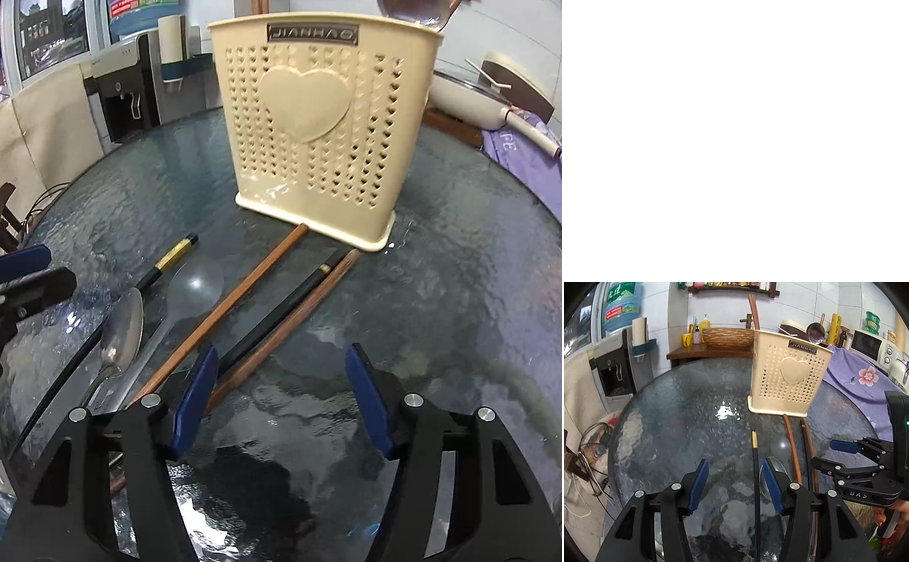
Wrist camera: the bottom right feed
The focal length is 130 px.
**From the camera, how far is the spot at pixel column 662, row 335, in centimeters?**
61.8 centimeters

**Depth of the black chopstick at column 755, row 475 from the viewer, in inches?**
6.5 inches

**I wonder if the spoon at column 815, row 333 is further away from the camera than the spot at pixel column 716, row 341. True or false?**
false

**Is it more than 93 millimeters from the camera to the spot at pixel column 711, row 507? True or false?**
true

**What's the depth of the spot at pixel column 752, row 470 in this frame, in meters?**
0.171 meters

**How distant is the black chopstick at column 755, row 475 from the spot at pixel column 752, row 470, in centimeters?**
1.0 centimeters

